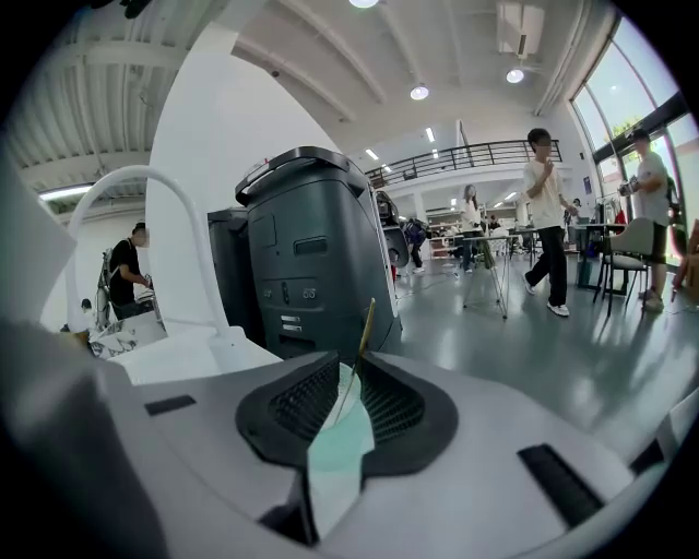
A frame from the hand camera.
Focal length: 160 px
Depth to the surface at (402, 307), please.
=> approx. 1.73 meters
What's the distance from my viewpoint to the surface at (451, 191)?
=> approx. 4.20 meters
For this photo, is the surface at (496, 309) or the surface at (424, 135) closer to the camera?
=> the surface at (496, 309)
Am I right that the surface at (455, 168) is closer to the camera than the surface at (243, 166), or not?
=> nope
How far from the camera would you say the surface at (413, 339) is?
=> approx. 1.12 meters
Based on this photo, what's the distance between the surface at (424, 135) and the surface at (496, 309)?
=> approx. 5.38 meters
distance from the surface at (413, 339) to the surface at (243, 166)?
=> approx. 2.08 meters
